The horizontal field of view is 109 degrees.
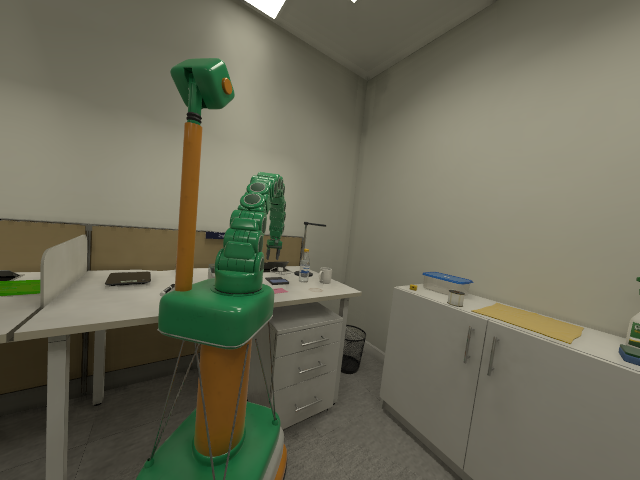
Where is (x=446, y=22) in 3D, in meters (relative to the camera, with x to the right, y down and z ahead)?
(0.868, -1.493, 1.562)

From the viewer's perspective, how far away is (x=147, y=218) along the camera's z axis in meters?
1.43

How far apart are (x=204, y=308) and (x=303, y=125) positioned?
1.74 metres

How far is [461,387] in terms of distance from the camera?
3.503 feet

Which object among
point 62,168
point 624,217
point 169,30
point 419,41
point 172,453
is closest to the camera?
point 172,453

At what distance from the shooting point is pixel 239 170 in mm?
1696

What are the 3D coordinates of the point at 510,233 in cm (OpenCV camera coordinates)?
(107.2, -3.7, 128.1)

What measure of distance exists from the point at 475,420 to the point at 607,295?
2.609 ft

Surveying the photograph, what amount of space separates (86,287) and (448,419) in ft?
5.88

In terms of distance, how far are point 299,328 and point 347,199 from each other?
1477 millimetres

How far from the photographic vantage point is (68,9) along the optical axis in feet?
3.76

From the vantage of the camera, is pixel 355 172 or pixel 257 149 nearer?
pixel 257 149

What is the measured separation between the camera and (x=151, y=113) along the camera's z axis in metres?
1.38

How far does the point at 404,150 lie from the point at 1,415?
115.06 inches

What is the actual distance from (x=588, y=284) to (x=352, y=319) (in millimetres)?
1656

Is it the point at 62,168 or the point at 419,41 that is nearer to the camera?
the point at 62,168

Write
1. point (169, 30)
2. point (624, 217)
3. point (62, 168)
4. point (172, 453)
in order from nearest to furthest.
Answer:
1. point (172, 453)
2. point (624, 217)
3. point (62, 168)
4. point (169, 30)

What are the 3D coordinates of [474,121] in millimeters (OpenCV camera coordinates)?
(990, -759, 1458)

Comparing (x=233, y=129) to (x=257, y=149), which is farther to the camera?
(x=257, y=149)

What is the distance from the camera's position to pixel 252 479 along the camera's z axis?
2.411 feet

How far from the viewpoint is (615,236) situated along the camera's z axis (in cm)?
98.3

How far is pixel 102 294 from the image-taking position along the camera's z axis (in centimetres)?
95.5

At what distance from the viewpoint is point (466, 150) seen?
1.49 metres
